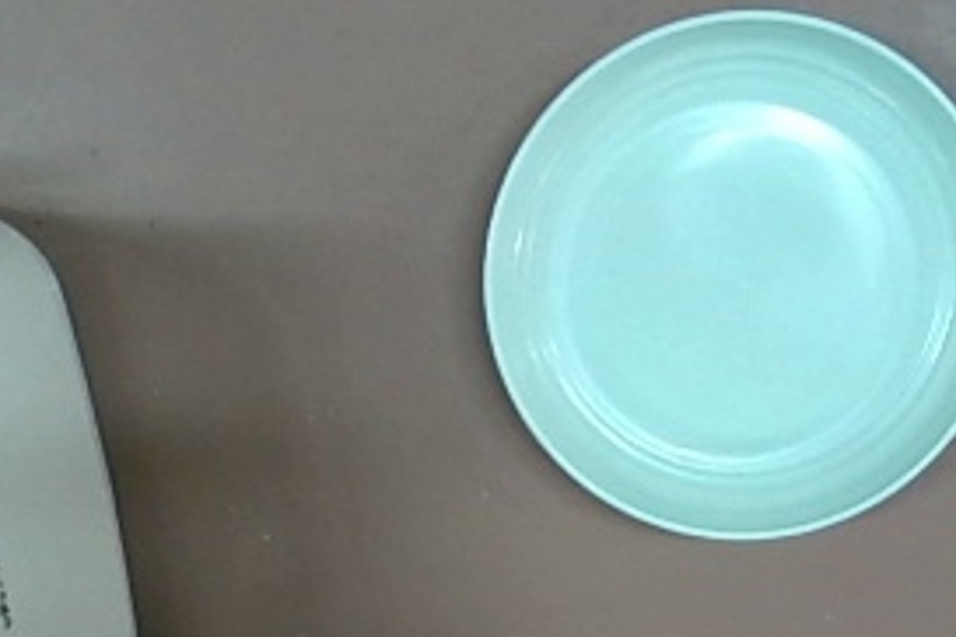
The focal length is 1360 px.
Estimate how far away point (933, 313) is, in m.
0.529
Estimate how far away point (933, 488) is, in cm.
55.6
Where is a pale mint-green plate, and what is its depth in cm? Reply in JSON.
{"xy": [747, 271], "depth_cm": 53.2}
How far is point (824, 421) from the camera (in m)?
0.543
